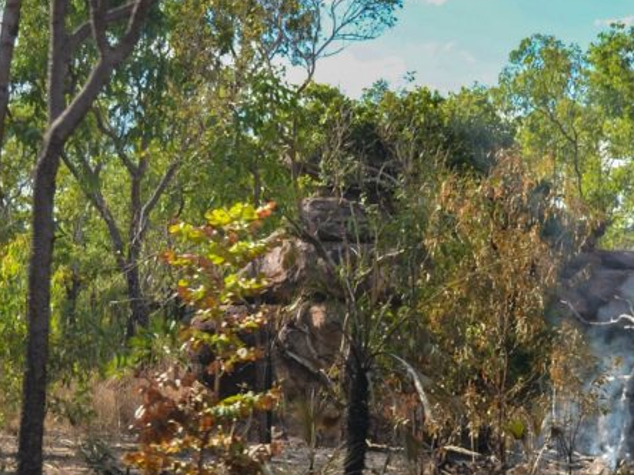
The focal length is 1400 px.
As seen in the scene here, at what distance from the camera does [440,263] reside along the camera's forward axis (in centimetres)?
1509

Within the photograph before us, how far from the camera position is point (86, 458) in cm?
1444

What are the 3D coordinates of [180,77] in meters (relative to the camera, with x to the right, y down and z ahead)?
(-2.83, -3.35, 30.05)

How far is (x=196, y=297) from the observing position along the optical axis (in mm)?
8206

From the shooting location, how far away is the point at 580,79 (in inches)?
1918

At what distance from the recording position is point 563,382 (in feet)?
53.9

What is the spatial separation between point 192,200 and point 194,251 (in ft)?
82.6

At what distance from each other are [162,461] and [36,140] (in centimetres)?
2131

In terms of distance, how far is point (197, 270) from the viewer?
8401 mm

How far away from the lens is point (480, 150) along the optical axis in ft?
100

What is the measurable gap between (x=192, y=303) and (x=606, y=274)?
831 inches

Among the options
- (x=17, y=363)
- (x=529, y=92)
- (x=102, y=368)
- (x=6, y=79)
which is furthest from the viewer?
(x=529, y=92)

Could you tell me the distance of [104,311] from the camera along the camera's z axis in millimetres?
33356

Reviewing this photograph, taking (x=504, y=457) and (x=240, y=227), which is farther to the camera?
(x=504, y=457)

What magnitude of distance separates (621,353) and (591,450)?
254cm

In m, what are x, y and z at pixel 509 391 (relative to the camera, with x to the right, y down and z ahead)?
(2.13, 1.72, 15.41)

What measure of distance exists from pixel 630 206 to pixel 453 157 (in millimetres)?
26007

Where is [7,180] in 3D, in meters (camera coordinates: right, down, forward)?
(-8.56, -1.57, 40.30)

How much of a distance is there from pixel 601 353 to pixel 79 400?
33.6ft

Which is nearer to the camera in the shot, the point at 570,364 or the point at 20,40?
the point at 570,364

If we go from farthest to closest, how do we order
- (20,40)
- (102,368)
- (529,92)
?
1. (529,92)
2. (20,40)
3. (102,368)

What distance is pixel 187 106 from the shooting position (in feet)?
94.6

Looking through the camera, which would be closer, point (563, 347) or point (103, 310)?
point (563, 347)
